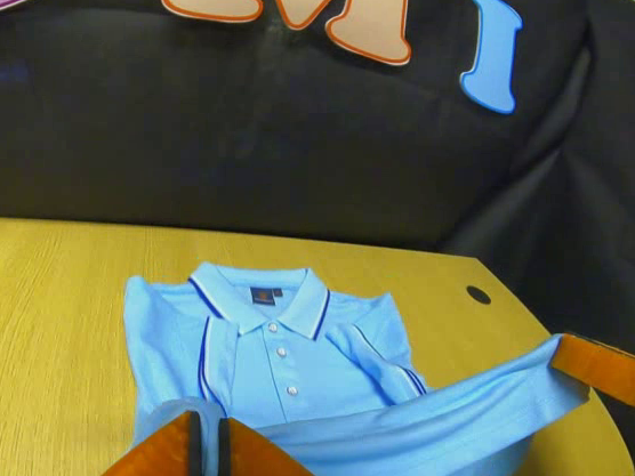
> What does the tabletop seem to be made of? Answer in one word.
Wood
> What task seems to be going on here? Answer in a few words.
Folding a polo shirt
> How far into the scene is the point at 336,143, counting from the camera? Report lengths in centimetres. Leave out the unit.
47.7
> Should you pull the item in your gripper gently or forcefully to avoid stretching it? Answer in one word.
Gently
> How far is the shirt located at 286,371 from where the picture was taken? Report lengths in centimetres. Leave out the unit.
29.7
